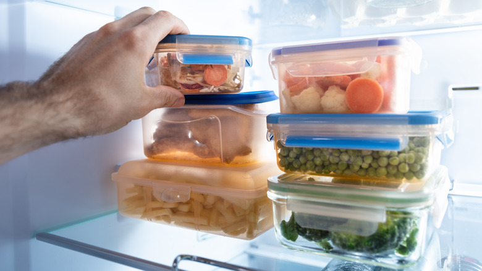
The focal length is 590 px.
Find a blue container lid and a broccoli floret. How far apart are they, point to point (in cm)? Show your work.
Blue container lid: pixel (363, 118), depth ≈ 61.9 cm
Broccoli floret: pixel (381, 236), depth ≈ 60.3 cm
Gap across the image ≈ 12.3 cm
Depth gap = 61.9 - 60.3 = 1.6 cm
Total distance = sqrt(gap across the image^2 + depth gap^2) = sqrt(12.3^2 + 1.6^2) = 12.4 cm
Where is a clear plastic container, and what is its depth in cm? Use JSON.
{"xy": [361, 144], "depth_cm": 62.1}
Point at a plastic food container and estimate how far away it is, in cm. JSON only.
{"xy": [358, 216], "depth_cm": 61.5}
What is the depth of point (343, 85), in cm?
64.0
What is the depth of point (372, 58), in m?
0.626
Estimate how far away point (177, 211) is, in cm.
76.9
